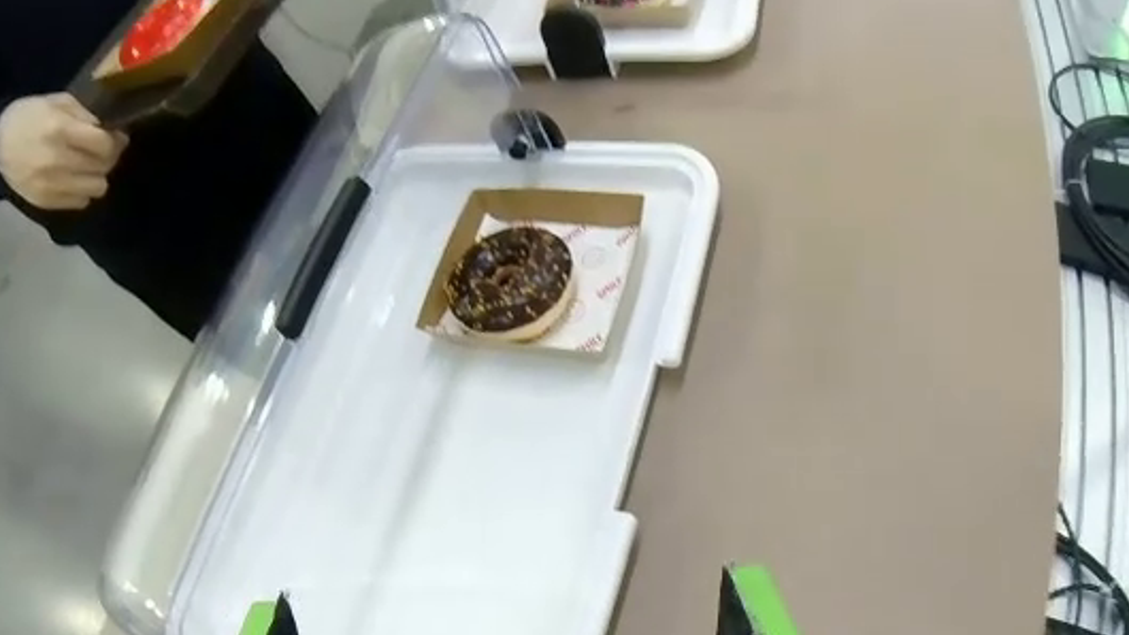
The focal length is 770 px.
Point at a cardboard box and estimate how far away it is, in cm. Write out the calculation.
Location: (597, 224)
Edge pixels: (442, 257), (626, 277)
Size in pixels = sqrt((626 - 442)^2 + (277 - 257)^2) = 185 px
Actual size ≈ 13.9 cm
Depth = focal length * actual size / size in pixels = 770 * 13.9 / 185 = 57.9 cm
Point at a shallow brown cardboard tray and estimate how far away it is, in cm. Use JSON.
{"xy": [512, 205], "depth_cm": 59.0}
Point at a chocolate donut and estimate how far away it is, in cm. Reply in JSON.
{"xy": [505, 288], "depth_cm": 52.9}
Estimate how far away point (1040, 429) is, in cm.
38.5
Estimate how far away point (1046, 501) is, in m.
0.365
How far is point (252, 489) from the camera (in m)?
0.564
